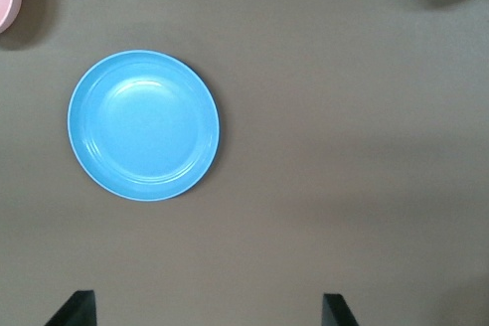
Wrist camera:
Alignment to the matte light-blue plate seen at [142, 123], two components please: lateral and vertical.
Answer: Left by 11.3 cm; up by 7.0 cm
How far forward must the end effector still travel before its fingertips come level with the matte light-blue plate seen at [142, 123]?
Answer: 35.9 cm
